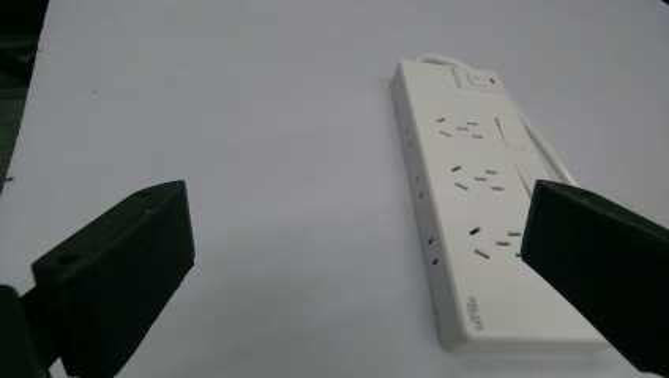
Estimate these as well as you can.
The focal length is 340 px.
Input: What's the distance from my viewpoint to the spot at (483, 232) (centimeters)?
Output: Estimated at 18.7 centimeters.
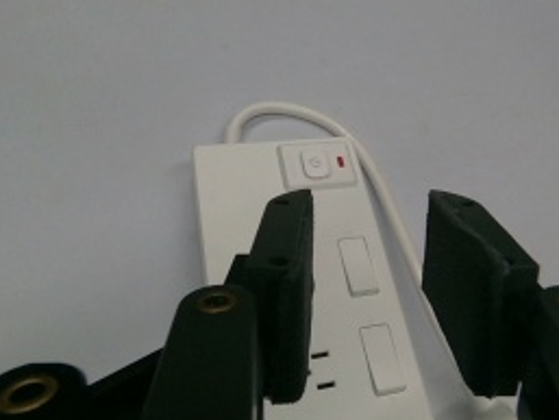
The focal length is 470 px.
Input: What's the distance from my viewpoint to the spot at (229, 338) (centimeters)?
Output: Estimated at 6.7 centimeters.
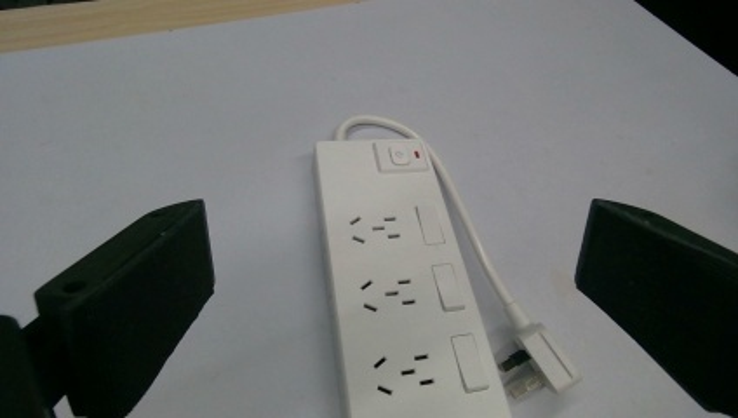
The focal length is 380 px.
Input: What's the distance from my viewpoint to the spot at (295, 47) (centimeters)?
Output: Estimated at 37.1 centimeters.
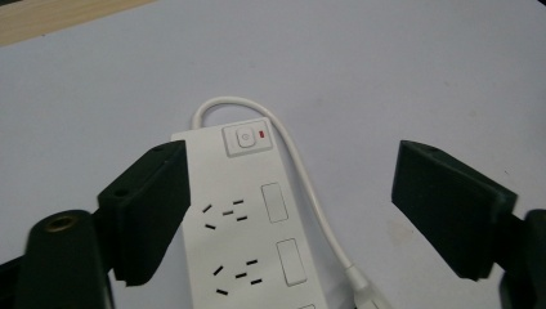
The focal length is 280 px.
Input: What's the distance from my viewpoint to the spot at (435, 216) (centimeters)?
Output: Estimated at 8.5 centimeters.
